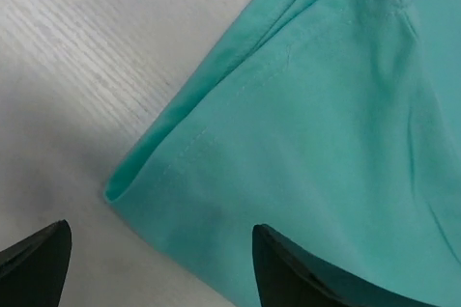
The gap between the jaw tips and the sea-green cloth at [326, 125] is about 10.1 cm.
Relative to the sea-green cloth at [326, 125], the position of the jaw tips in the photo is lower.
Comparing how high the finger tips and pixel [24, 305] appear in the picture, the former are higher.
